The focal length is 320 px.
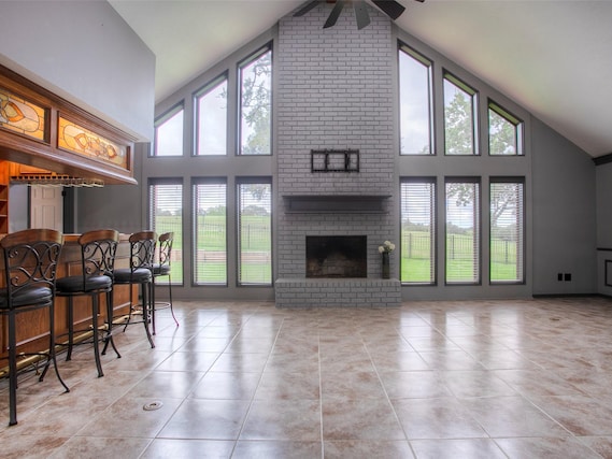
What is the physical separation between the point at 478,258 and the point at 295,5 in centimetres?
522

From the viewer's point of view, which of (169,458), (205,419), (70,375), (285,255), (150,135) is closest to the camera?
(169,458)

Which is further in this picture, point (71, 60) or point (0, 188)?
point (0, 188)

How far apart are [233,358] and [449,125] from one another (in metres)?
5.08

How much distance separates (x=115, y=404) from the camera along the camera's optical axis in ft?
6.78

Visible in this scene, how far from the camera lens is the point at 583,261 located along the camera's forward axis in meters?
5.48

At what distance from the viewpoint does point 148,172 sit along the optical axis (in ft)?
17.9

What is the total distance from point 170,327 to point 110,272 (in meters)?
1.11

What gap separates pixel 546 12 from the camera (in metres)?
3.70

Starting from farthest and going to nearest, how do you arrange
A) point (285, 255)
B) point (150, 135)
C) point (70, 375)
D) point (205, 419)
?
point (285, 255), point (150, 135), point (70, 375), point (205, 419)

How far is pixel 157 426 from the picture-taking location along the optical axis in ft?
6.00

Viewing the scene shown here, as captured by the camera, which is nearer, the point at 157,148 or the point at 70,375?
the point at 70,375

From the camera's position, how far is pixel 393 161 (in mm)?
5331

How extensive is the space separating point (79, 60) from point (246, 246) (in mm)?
3300

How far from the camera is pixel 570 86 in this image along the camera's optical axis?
14.7 ft

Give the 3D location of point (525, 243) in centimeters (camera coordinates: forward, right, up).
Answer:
(542, 378, -24)

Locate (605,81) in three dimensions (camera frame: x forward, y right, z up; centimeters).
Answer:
(408, 389, 193)

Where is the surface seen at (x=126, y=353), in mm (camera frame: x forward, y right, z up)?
(2987, -1677, -1156)

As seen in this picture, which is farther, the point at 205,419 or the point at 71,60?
the point at 71,60

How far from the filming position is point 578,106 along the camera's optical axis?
15.4 ft

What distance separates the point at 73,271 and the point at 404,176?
4.79 m

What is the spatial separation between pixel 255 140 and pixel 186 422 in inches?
178

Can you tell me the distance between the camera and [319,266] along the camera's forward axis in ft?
17.7
